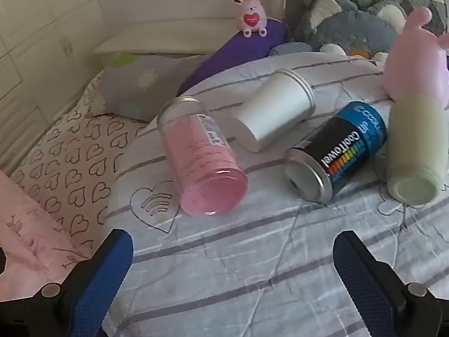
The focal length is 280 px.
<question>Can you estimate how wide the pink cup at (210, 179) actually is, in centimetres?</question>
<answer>6.0 cm</answer>
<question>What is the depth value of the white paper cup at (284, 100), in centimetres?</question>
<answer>30.3 cm</answer>
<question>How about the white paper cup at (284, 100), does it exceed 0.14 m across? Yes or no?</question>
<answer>No</answer>
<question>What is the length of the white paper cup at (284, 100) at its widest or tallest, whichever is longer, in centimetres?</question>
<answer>10.5 cm</answer>
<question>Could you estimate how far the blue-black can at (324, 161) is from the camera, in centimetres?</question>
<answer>23.2 cm</answer>
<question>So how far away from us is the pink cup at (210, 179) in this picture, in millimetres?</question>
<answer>238 mm</answer>
